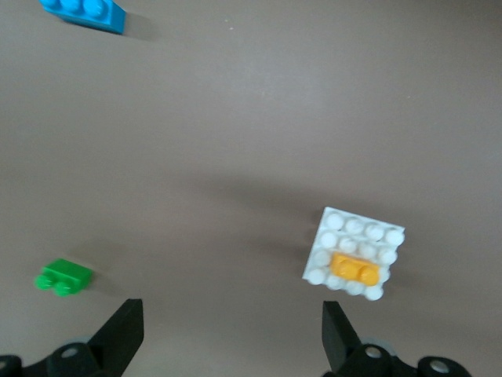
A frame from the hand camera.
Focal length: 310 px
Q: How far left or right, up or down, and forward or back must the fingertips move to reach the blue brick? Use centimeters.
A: 19.4 centimeters to the left, 27.8 centimeters up, 26.8 centimeters forward
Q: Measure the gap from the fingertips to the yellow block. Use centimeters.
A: 31.7 centimeters
